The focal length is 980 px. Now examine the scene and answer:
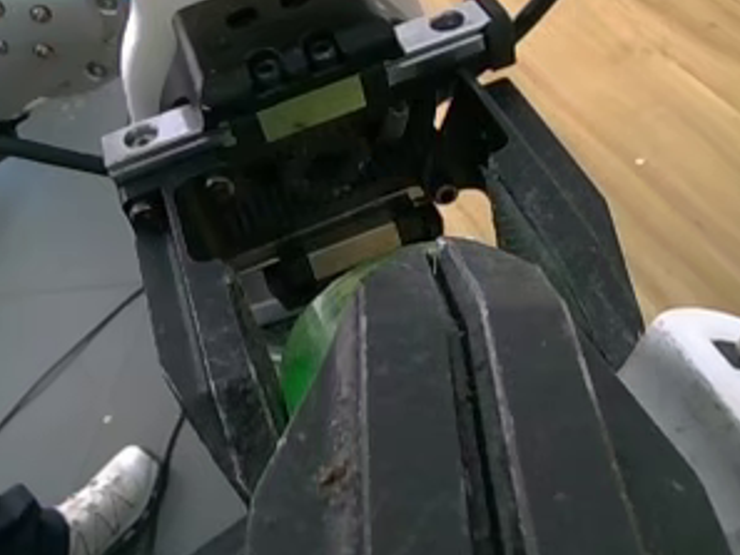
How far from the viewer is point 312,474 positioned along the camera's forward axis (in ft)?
0.23

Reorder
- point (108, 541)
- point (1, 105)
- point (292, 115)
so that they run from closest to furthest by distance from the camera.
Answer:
point (292, 115), point (1, 105), point (108, 541)

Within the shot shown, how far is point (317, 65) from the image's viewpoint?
157 mm

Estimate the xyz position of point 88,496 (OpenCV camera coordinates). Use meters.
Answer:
(-0.311, 0.242, 1.092)

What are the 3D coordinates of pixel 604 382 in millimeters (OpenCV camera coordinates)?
(18, 8, 77)

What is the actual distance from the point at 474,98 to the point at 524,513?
0.381 ft

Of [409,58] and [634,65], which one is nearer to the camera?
[409,58]

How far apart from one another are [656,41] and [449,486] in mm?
414

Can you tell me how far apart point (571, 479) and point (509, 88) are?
11.7 cm

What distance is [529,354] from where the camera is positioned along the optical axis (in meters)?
0.07

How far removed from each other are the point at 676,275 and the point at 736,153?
2.35 inches

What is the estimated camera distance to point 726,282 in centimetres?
35.6

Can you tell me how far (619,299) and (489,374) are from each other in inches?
3.12

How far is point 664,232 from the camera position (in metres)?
0.38

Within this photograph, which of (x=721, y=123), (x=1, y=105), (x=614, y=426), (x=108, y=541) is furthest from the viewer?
(x=108, y=541)

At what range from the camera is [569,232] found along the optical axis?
155 mm

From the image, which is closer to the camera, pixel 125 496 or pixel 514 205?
pixel 514 205

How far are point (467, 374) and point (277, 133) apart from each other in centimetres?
9.6

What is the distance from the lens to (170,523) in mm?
1103

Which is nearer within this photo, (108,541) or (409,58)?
(409,58)

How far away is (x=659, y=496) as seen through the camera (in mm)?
68

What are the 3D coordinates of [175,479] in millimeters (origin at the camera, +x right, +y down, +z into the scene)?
(-221, 229, 1126)

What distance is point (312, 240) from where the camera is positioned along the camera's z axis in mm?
185
